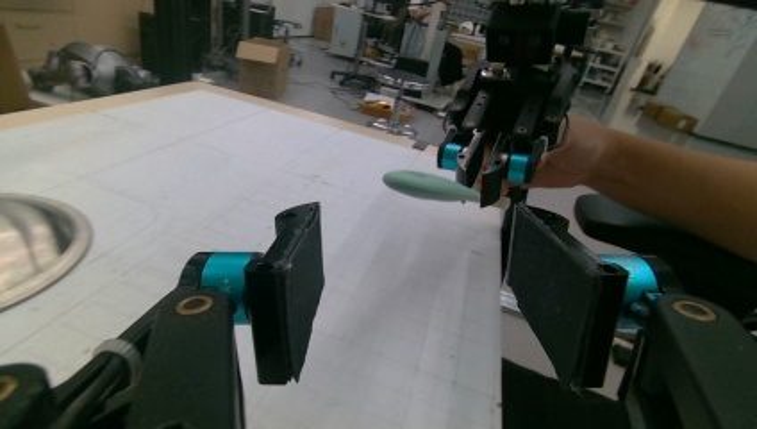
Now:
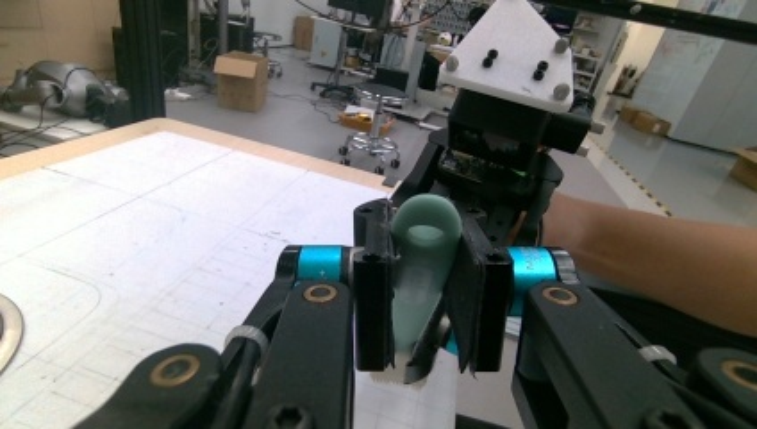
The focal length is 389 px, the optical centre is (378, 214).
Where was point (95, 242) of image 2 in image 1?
[147, 172]
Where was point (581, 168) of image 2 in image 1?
hidden
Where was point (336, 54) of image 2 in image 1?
[356, 43]
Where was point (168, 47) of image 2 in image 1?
[192, 33]
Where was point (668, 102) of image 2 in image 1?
[695, 99]
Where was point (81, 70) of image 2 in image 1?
[110, 52]
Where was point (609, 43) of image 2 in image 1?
[635, 38]
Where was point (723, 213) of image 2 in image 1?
hidden
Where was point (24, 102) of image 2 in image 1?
[55, 82]
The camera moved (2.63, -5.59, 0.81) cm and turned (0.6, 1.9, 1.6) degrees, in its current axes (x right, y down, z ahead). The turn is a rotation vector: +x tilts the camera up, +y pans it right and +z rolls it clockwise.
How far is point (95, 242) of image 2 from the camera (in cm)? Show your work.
Match in image 1: (147, 172)
Lens distortion: small
Without the rotation = (147, 172) rotated by (-0.6, -1.9, -1.6) degrees = (128, 182)
Disparity in y = 182 − 242 = -60 px
Pixels from centre = 182 − 214 = -32 px
Depth = (focal length × move down − pixels from centre × move ahead) ÷ disparity = (389 × (-5.59) − (-32) × 0.81) ÷ (-60) = (-2174.51 − (-25.92)) ÷ (-60) = -2148.59 ÷ (-60) = 35.8 cm
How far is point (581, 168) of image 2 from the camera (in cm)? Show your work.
Match in image 1: hidden, so can't triangulate
Depth by eye ≈ 329.4 cm
